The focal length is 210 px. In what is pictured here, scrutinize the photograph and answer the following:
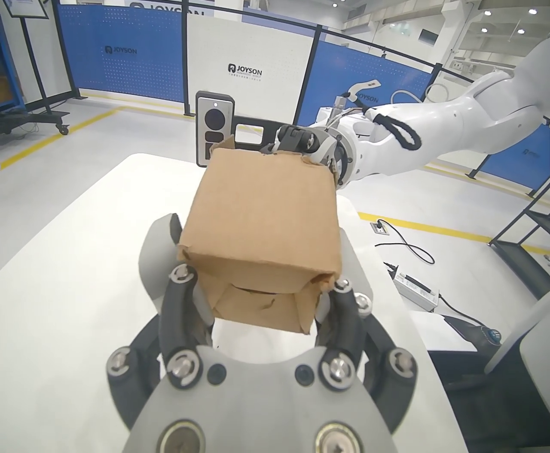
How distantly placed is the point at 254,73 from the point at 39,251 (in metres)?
2.793

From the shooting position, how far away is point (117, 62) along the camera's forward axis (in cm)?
229.8

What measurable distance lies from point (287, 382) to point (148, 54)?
3.311m

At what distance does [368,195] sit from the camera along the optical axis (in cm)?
196.8

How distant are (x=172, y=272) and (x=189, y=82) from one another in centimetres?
310.3

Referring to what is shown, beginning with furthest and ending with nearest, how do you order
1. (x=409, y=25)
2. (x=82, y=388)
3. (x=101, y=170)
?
1. (x=409, y=25)
2. (x=101, y=170)
3. (x=82, y=388)

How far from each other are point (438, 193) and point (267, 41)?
2546 millimetres

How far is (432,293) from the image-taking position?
1.089m

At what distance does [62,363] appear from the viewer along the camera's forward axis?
188 mm

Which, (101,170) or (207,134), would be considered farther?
(101,170)

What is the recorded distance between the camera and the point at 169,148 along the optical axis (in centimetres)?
191.8

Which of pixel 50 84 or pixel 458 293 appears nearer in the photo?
pixel 458 293

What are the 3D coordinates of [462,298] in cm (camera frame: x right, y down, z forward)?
(122.5, 41.7, 118.3)

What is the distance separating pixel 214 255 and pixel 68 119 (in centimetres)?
306.5

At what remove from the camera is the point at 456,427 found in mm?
213

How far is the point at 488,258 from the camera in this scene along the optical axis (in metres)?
1.521

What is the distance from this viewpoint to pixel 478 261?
1471mm

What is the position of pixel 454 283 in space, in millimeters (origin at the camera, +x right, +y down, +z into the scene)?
(1246, 344, 1268)

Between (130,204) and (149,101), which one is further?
(149,101)

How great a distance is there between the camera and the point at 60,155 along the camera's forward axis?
1534mm

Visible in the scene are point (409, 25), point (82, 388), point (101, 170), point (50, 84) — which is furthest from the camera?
point (409, 25)

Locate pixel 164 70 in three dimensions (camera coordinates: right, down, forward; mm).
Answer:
(-1175, -1926, 2359)

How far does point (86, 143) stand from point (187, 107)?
4.467 feet
